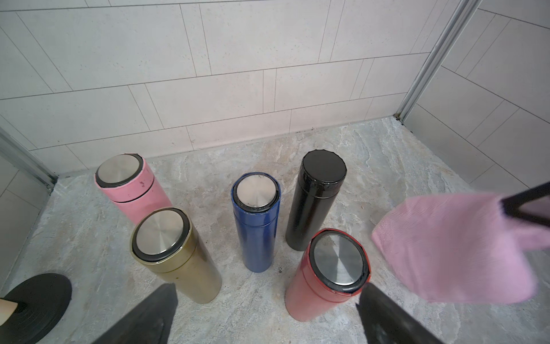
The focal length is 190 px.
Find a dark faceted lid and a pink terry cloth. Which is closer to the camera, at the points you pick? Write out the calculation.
Dark faceted lid: at (323, 170), depth ≈ 26.6 cm
Pink terry cloth: at (451, 245), depth ≈ 30.1 cm
Comparison: 26.6 < 30.1
Closer: dark faceted lid
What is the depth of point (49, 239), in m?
0.422
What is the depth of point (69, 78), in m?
0.417
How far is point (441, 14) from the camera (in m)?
0.523
